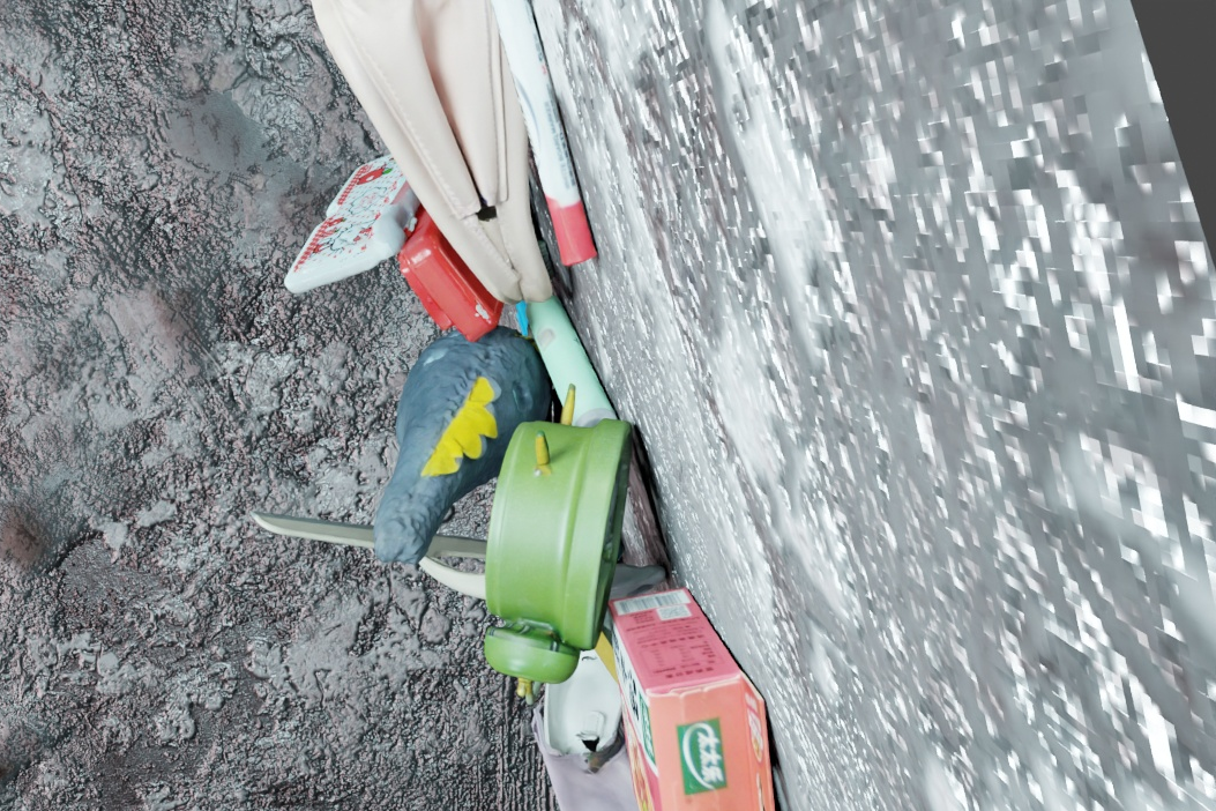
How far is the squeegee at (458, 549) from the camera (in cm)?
68.5
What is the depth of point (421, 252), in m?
0.656
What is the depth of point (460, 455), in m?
0.664
